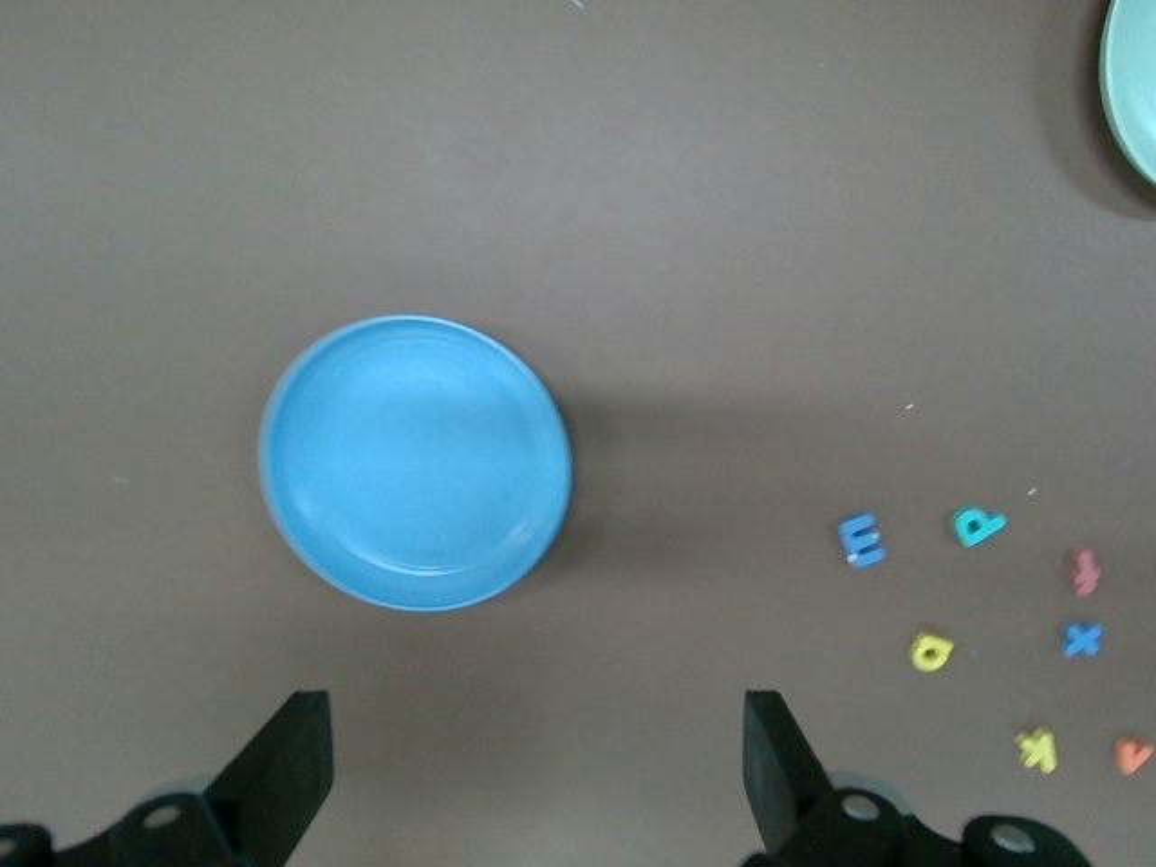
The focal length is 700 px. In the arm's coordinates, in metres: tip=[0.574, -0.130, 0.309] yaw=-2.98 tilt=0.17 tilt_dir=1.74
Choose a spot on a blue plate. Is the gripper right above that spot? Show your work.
Blue plate: at (416, 450)
Where the gripper would land: (567, 414)
Error right in the picture ≈ -0.101 m
Error up in the picture ≈ -0.022 m
Picture right, in the arm's axes = (cos(yaw), sin(yaw)) = (cos(-2.98), sin(-2.98)) = (-0.987, -0.161)
Picture up, in the arm's axes = (-sin(yaw), cos(yaw)) = (0.161, -0.987)
Move = error right · picture right + error up · picture up = -0.101 · (-0.987, -0.161) + (-0.022) · (0.161, -0.987) = (0.096, 0.038) m
New position = tip + move = (0.574, -0.130) + (0.096, 0.038) = (0.670, -0.092) m
Length of the move = √(0.096² + 0.038²) = 0.103 m
Lined up (within 0.02 m)? 0.103 ≥ 0.02, so no
